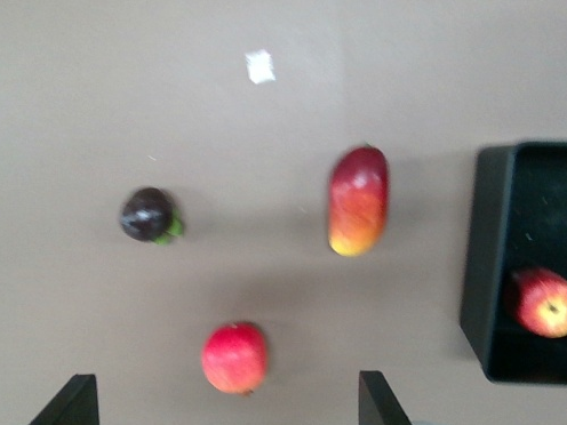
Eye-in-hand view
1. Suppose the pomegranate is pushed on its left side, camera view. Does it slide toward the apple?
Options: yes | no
yes
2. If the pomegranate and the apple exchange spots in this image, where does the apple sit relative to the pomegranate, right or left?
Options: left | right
left
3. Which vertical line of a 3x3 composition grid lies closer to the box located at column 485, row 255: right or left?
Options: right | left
right
